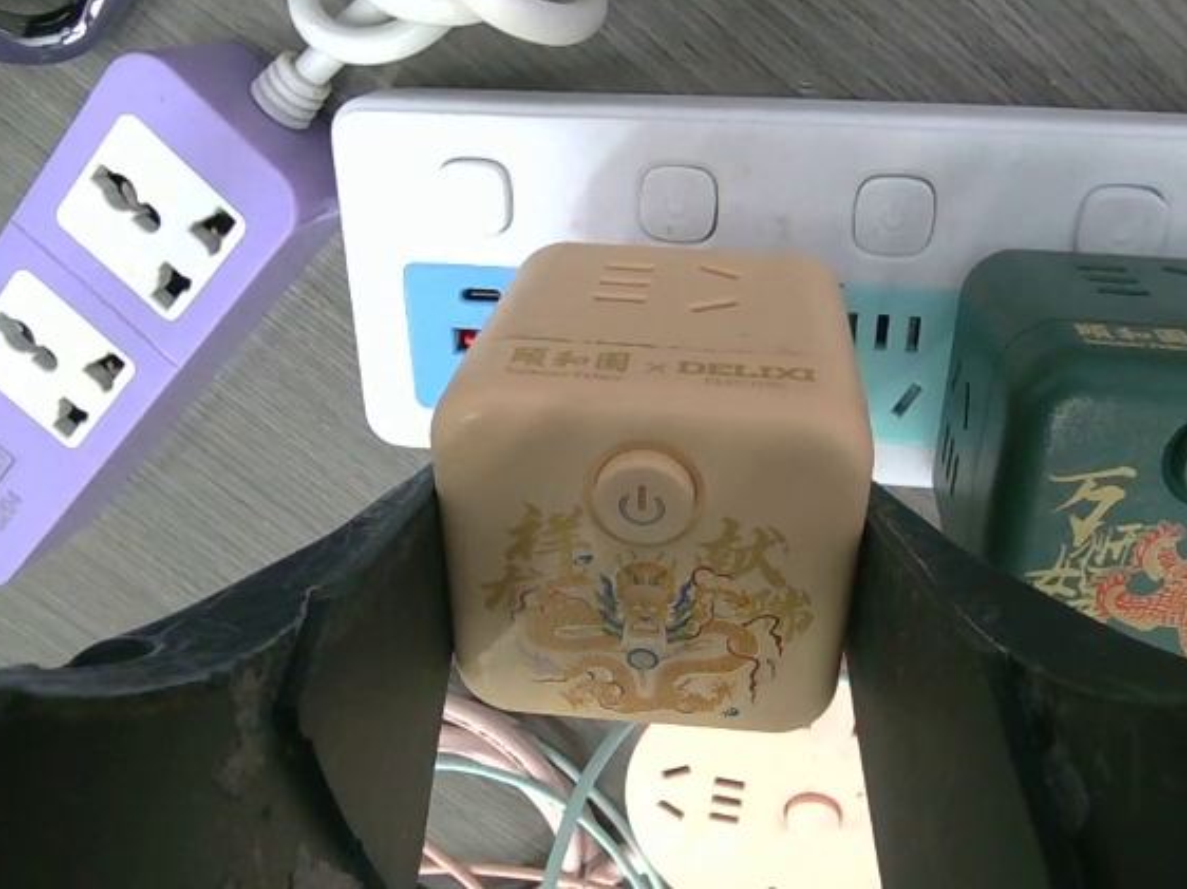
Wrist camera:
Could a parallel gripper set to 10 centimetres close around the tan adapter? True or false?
true
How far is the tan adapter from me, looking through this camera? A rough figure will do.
12 centimetres
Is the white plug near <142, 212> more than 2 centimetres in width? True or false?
true
